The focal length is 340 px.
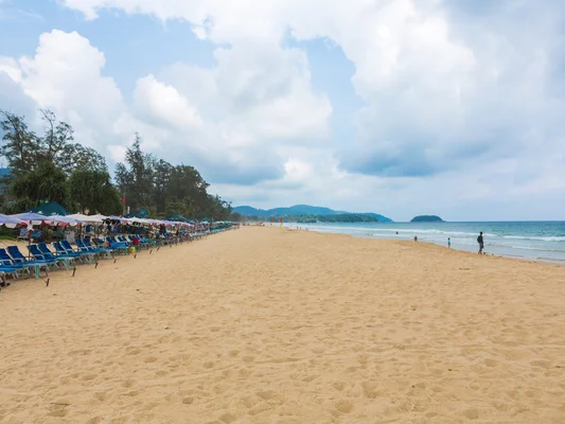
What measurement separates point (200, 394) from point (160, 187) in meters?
79.3

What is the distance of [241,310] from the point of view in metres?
6.39

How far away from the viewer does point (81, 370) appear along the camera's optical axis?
12.5 ft

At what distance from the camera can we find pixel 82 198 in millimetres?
31122

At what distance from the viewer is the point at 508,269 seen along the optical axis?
1153 cm

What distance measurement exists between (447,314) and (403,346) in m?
2.02

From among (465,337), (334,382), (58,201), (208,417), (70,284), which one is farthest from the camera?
(58,201)

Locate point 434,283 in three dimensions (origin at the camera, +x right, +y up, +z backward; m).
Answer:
(3.91, -1.86, -8.90)

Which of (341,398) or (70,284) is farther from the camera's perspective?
(70,284)

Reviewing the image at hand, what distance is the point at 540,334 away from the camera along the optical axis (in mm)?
4965

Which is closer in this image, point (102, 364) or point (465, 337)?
point (102, 364)

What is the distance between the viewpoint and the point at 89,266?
12.8 m

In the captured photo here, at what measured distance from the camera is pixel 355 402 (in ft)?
10.3

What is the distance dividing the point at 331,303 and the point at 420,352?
8.44 feet

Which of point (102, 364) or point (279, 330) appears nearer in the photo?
point (102, 364)

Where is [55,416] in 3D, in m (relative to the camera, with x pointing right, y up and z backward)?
(-1.97, -1.77, -2.87)

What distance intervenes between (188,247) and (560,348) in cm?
2055

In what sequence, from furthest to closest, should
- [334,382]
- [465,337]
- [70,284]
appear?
1. [70,284]
2. [465,337]
3. [334,382]

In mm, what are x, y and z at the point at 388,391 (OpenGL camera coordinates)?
(1029, -1752, -3334)

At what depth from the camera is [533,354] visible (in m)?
4.24

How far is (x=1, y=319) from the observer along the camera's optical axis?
19.0 feet

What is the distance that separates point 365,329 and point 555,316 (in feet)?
11.2

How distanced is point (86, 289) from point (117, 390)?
5982 millimetres
